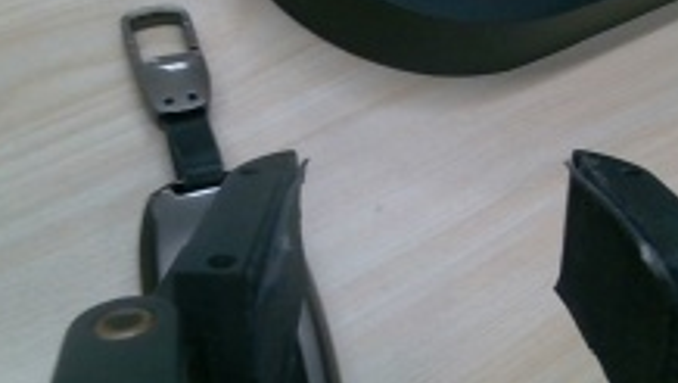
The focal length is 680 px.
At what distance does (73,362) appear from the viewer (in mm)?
66

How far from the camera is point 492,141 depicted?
22.0 cm

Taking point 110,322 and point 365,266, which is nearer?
point 110,322

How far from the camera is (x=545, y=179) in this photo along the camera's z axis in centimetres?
21.8

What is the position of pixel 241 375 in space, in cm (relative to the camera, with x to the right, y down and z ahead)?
(-1.1, 2.0, 7.6)

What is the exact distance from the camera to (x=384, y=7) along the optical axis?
201mm

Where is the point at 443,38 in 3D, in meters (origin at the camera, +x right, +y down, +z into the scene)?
(0.033, -0.048, 0.209)

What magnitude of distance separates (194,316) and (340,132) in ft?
0.463

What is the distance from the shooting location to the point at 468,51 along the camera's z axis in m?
0.216

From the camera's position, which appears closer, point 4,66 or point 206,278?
point 206,278

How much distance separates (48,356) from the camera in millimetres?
169

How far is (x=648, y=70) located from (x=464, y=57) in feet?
0.267

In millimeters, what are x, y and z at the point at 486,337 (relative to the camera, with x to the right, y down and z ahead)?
(42, 41, 191)

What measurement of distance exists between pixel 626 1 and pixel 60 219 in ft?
0.650

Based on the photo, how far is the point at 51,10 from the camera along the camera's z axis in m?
0.210

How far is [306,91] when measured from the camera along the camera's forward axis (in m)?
0.215

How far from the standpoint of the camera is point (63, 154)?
7.53 inches

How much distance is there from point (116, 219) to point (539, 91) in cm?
14.5

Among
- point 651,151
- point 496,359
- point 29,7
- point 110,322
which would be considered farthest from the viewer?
point 651,151

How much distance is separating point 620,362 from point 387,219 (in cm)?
11.9

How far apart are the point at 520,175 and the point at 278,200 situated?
0.143 meters

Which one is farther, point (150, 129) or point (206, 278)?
point (150, 129)

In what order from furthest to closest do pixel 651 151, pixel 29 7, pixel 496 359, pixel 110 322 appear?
pixel 651 151 > pixel 29 7 > pixel 496 359 > pixel 110 322
